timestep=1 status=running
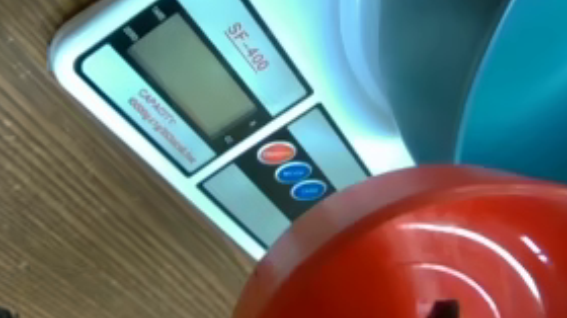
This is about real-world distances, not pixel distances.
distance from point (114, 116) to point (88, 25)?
35 mm
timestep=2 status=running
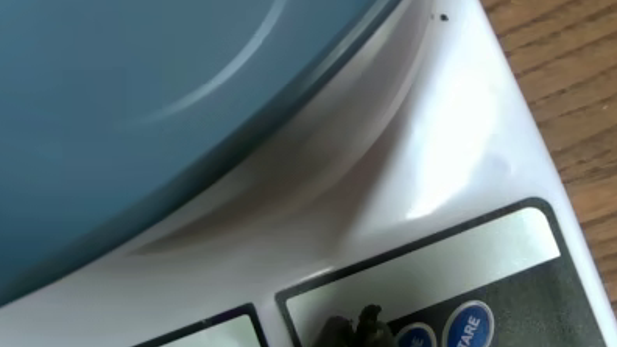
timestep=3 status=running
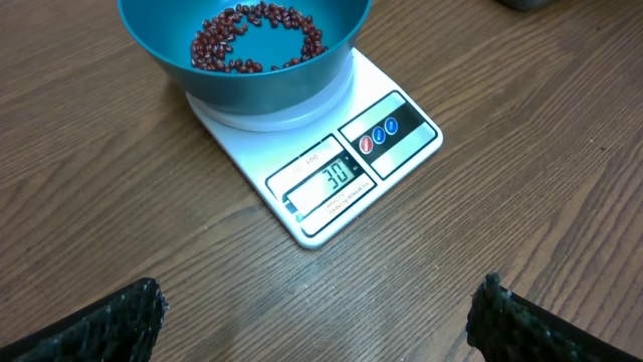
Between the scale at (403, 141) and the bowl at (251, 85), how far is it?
133 mm
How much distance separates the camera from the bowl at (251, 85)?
191 mm
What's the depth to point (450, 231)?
254 mm
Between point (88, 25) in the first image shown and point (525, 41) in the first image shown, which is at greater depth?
point (525, 41) in the first image shown
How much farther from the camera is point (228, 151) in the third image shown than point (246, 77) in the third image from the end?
33 mm
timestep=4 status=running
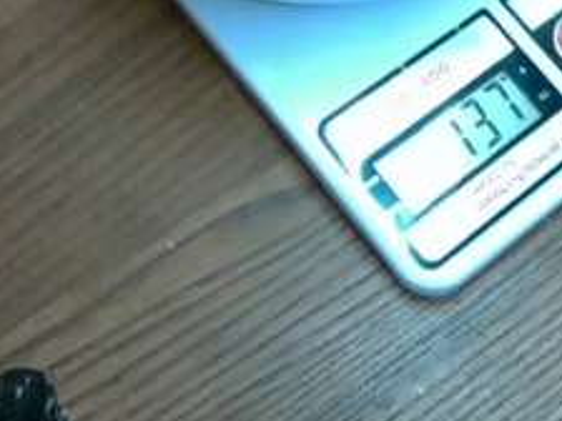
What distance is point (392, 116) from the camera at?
243 mm
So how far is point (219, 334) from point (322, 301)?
31 mm
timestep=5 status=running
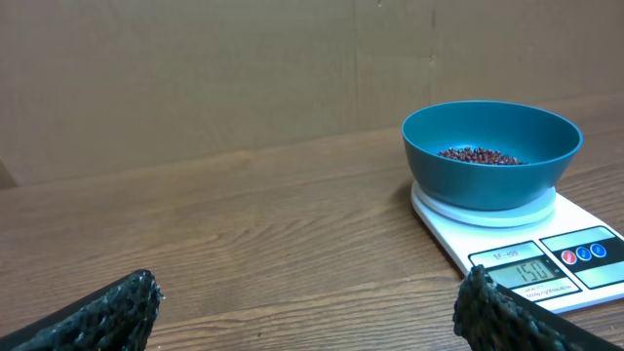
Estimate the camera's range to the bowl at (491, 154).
382 mm
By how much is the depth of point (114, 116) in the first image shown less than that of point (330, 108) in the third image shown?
49 mm
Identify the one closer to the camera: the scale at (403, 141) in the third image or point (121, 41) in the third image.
the scale at (403, 141) in the third image
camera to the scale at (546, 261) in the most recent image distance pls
276 mm
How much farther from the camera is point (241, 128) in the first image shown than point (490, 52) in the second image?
114 mm
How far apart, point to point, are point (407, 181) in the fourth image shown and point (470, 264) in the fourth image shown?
30 mm
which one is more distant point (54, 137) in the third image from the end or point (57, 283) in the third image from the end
point (54, 137) in the third image from the end
